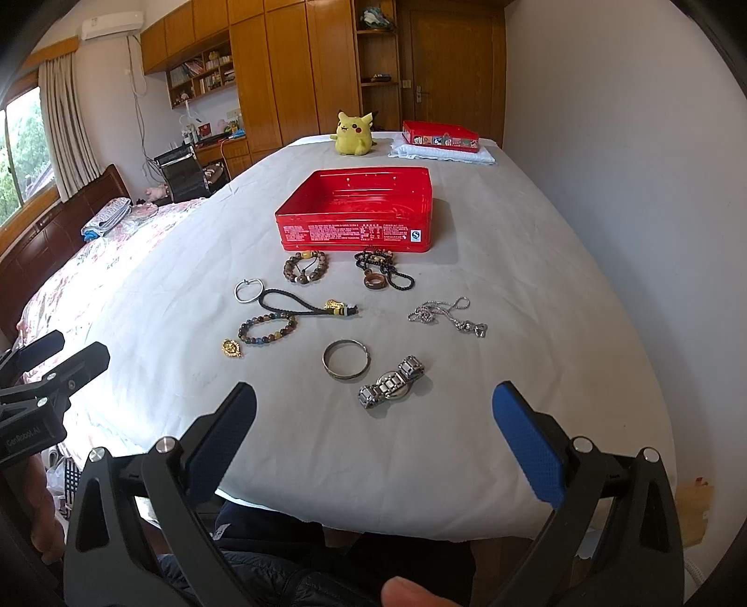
From the image, the width of the steel link watch is estimated at 1.1 inches.
Of the yellow plush toy and the gold charm, the lower depth value goes to the gold charm.
Of the two, the gold pendant and the steel link watch, the one nearest the camera is the steel link watch.
